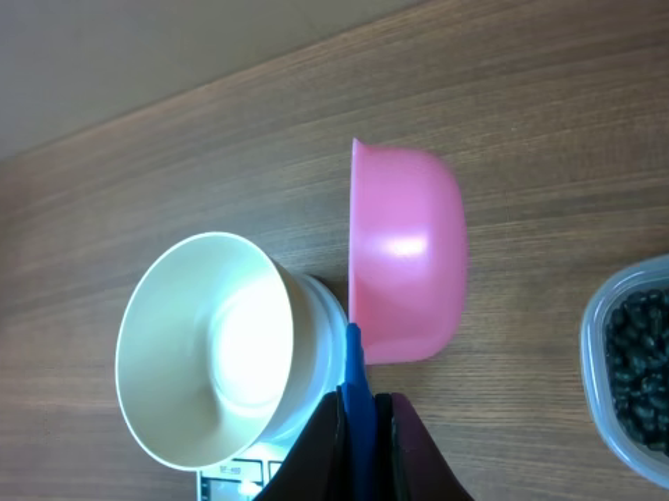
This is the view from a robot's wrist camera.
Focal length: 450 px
Operator: Give me the range from the camera to the point at <549, 123>. Report lengths in centimeters. Answer in a sentence.
Robot: From the look of it, the point at <549, 123> is 34.3 cm from the camera.
Operator: Tell me the distance from the viewpoint to the point at <48, 109>. Report lengths in centimeters. Answer in a sentence.
Robot: The camera is separated from the point at <48, 109> by 62.6 cm.
Operator: Depth comparison between the point at <0, 91> and the point at <351, 128>: which is farther? Answer in a sentence.
Robot: Comparing the point at <0, 91> with the point at <351, 128>, the object at greater depth is the point at <0, 91>.
Operator: is the point at <184, 384> further away than 20 cm from cam
Write 1 for yes and 0 for no.
Robot: 1
Operator: Depth reading at the point at <336, 279>? Report lengths in centimeters. Answer in a sentence.
Robot: The image puts the point at <336, 279> at a depth of 40.5 cm.
Operator: Measure how far the point at <351, 128> and the point at <48, 109> are from each other. Report lengths in centimeters. Answer in a sentence.
Robot: A straight line from the point at <351, 128> to the point at <48, 109> would be 44.6 cm long.
Operator: distance between the point at <336, 279> and the point at <0, 91>? Report lengths in centimeters. Answer in a sentence.
Robot: Measured point to point, the point at <336, 279> and the point at <0, 91> are 50.8 cm apart.
